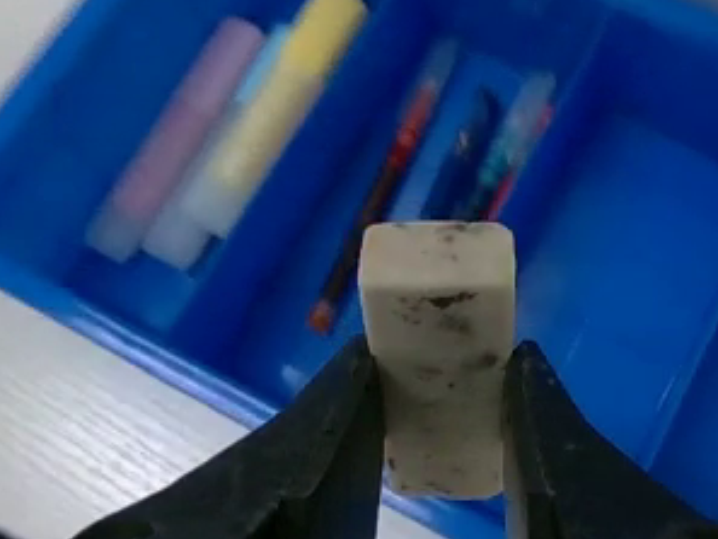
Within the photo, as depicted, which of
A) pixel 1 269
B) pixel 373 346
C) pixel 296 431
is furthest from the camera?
pixel 1 269

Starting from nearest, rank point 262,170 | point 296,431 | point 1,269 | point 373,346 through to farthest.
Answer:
point 296,431
point 373,346
point 1,269
point 262,170

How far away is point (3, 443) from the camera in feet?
1.301

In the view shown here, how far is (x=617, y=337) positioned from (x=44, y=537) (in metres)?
0.233

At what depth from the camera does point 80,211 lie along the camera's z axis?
0.397m

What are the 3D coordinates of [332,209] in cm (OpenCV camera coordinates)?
(-1.0, -2.5, 39.7)

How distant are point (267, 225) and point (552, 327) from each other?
11.7cm

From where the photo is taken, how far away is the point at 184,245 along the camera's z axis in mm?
392

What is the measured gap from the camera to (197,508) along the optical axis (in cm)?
8.5

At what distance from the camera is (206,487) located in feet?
0.301

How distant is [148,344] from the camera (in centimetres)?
30.8

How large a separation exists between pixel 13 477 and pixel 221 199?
0.136m

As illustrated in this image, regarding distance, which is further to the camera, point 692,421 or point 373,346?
point 692,421

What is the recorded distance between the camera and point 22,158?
356 millimetres

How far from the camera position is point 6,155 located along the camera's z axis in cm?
34.8

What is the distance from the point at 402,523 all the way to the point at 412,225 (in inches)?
9.87

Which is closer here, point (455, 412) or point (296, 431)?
point (296, 431)

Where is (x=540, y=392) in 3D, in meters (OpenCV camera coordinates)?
(0.023, 0.015, 0.117)

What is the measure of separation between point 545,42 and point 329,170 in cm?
10.1

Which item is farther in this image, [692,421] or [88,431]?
[88,431]

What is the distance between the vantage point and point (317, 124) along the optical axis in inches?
14.29

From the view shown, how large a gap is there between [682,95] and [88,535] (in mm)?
317

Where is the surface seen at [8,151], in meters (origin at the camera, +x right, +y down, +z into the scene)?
(-0.122, -0.042, 0.349)
